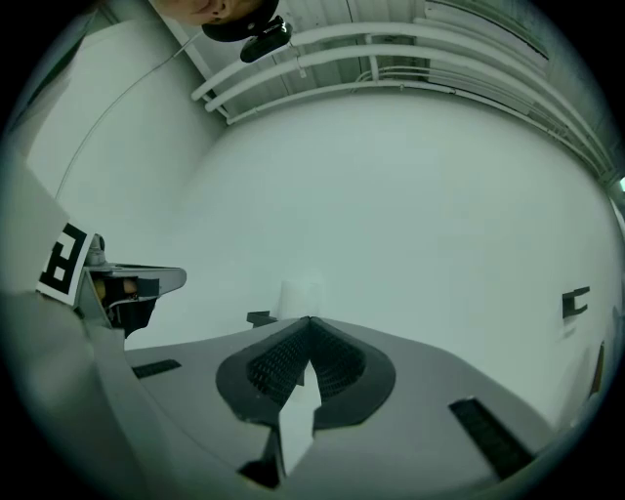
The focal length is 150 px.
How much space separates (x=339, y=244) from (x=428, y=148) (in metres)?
0.55

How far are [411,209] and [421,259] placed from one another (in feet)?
0.48

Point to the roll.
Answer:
[300,297]

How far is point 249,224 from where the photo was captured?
0.50m

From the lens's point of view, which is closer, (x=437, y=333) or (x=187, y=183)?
(x=437, y=333)

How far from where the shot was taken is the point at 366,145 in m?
0.51

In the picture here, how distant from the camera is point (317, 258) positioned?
15.33 inches

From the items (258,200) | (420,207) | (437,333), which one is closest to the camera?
(437,333)

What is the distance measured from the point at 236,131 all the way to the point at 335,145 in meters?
0.96

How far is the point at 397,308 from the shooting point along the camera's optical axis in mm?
298

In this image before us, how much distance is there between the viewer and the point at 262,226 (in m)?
0.48

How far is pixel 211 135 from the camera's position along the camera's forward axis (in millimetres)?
967

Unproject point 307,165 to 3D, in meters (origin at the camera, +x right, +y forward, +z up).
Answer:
(-0.026, 0.536, 0.327)

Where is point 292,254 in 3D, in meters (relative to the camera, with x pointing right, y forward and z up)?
(-0.060, 0.412, -0.017)

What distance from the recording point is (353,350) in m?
0.07

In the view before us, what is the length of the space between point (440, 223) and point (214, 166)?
1184mm

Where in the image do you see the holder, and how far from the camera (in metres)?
(260, 319), 0.254 metres

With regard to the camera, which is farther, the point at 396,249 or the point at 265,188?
the point at 265,188

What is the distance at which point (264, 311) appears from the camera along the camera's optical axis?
1.199 ft
